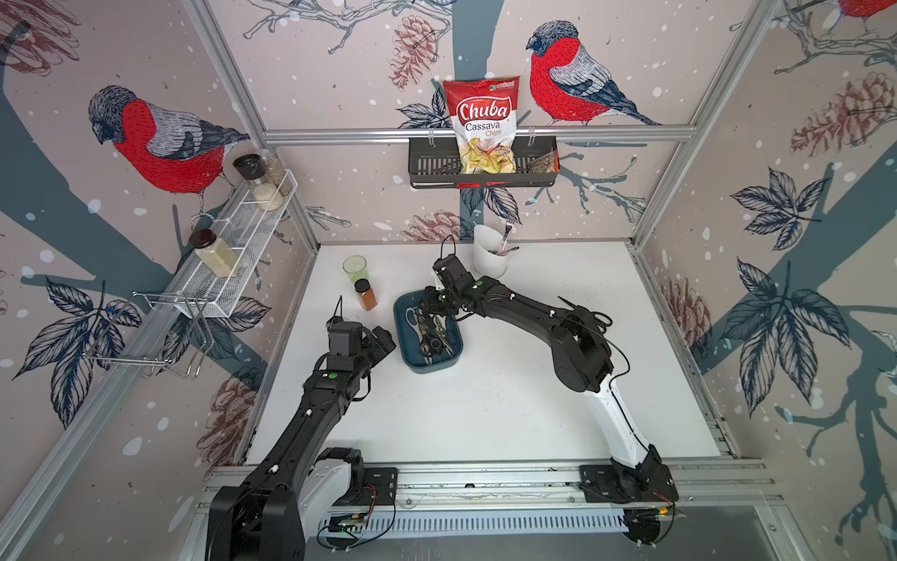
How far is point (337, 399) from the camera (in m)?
0.570
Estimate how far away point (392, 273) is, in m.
1.147
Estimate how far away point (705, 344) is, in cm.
94.7
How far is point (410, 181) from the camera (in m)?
0.927
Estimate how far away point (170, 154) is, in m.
0.686
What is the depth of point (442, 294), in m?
0.843
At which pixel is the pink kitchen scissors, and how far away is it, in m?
(413, 315), 1.017 m
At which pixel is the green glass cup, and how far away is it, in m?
(356, 267), 1.116 m
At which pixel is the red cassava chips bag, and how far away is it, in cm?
(483, 123), 83.3 cm
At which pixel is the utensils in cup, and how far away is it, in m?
(502, 250), 1.089 m
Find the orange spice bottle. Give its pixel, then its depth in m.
(366, 294), 1.002 m
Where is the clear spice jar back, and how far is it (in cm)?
(276, 172), 86.5 cm
